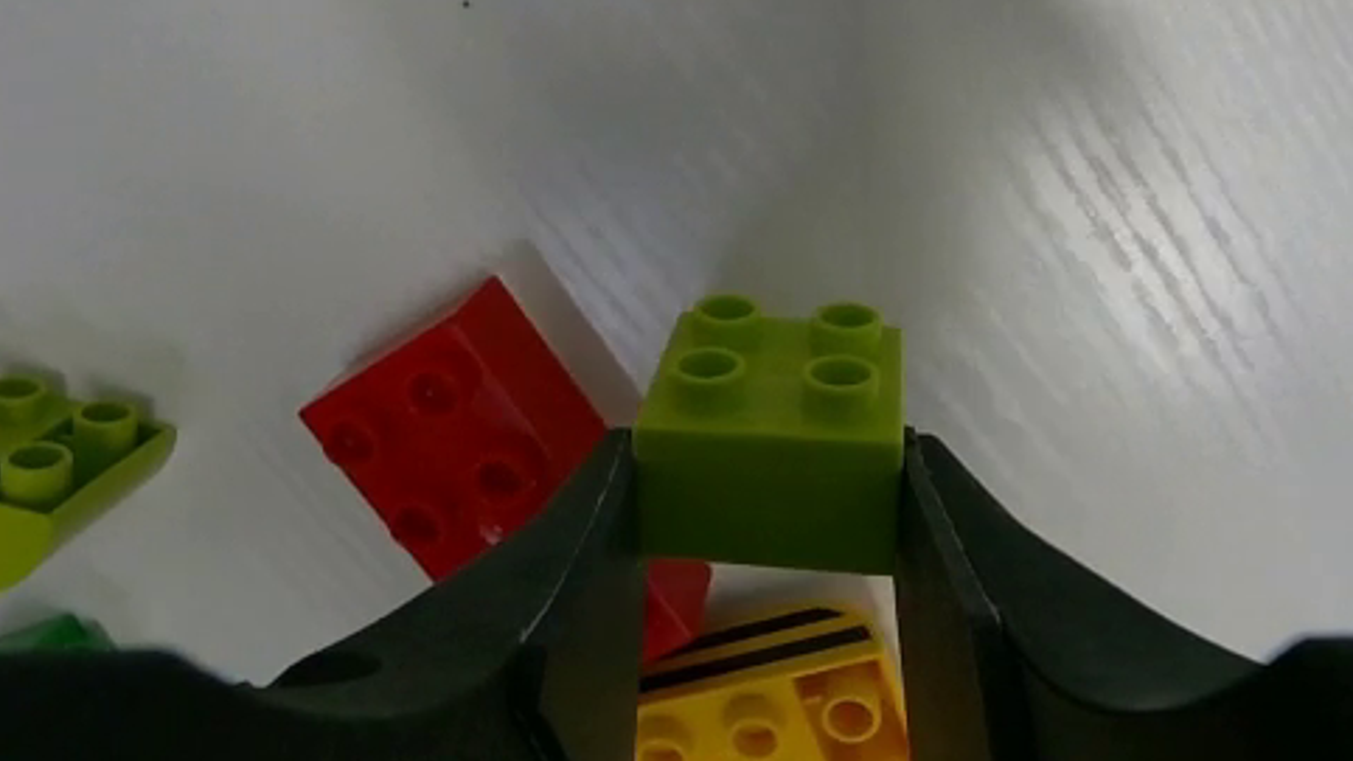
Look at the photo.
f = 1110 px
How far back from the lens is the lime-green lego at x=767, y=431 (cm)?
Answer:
12.6 cm
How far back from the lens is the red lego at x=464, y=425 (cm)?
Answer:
16.3 cm
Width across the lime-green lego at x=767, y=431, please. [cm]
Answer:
3.0 cm
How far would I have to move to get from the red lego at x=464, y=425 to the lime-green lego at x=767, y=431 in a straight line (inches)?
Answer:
2.3 in
